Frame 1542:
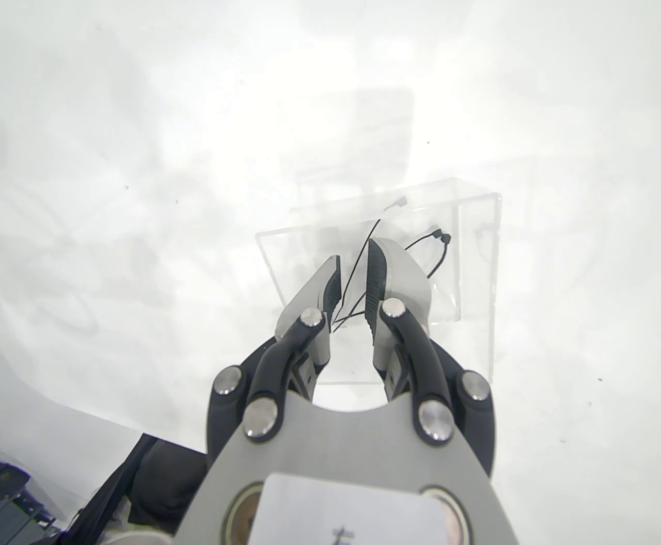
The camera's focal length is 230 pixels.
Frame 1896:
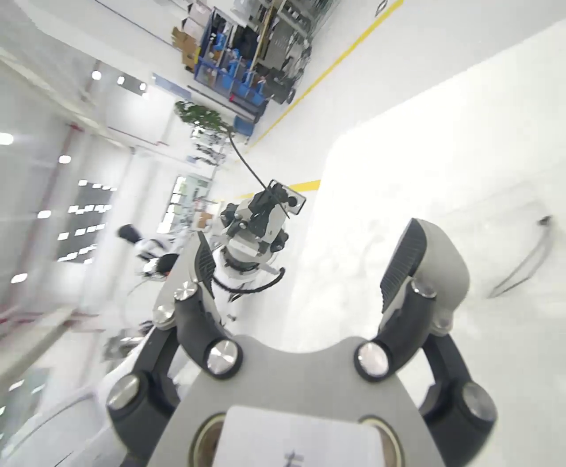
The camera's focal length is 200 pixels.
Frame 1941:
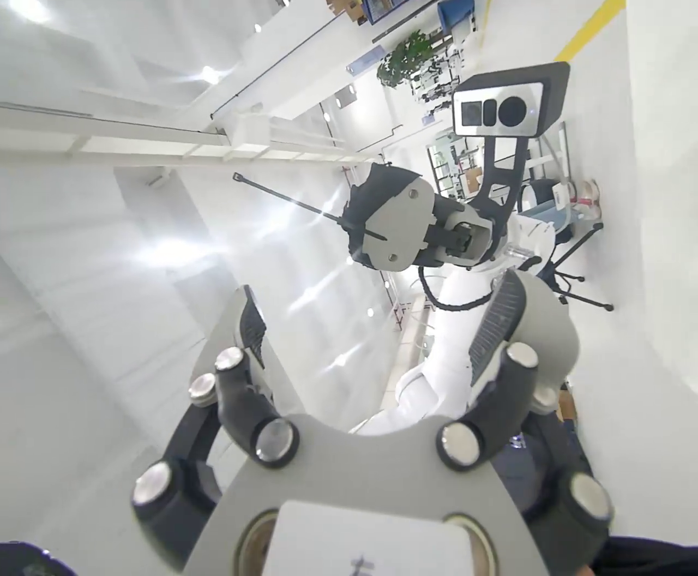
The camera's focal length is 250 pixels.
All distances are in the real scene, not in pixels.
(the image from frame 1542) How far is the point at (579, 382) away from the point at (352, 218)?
~19 cm
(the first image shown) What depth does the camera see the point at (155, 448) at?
~60 cm
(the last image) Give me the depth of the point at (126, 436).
~328 cm
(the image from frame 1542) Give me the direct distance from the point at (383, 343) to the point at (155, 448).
~88 cm
